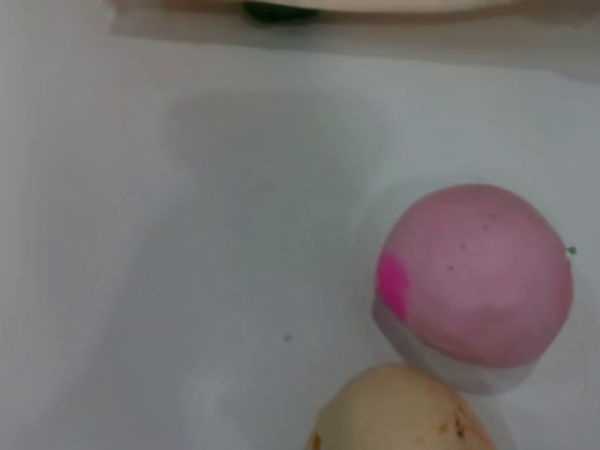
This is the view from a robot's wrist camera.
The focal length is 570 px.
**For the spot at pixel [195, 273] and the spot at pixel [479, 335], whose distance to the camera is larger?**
spot at pixel [195, 273]

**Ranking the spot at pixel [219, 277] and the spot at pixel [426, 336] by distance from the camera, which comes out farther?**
spot at pixel [219, 277]

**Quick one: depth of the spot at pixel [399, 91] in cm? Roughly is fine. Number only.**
24

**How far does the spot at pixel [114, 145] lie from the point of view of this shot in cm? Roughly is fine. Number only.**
25

